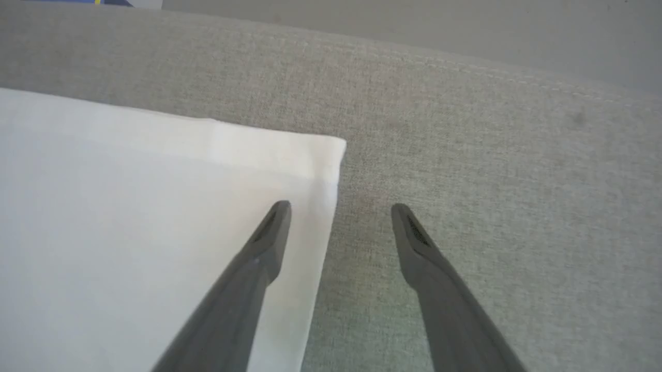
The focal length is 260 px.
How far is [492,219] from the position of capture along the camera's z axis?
0.115m

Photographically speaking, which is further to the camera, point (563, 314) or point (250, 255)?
point (563, 314)

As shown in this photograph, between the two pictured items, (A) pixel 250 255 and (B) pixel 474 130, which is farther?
(B) pixel 474 130

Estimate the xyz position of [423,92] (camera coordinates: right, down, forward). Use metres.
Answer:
(0.046, -0.046, 0.126)

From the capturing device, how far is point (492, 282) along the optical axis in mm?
113

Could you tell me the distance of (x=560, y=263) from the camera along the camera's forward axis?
4.47 inches

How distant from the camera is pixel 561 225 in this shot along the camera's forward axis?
11.5cm

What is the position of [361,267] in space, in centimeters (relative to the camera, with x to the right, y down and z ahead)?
(1.3, 3.6, 11.2)

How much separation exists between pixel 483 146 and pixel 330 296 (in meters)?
0.098

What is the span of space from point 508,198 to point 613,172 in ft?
0.193

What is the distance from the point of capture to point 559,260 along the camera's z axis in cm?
11.4

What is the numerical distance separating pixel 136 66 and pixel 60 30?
0.064 meters

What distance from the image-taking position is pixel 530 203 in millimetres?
116

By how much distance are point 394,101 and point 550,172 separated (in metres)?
0.080

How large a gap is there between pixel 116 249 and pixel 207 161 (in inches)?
2.19

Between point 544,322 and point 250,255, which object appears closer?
point 250,255

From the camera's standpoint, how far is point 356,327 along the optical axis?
4.35 inches

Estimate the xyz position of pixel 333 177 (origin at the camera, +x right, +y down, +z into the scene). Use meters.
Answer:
(0.001, -0.004, 0.116)

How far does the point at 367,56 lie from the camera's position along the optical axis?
0.131 meters

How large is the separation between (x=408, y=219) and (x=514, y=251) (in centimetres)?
5.9

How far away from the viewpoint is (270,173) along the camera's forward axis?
0.118 metres
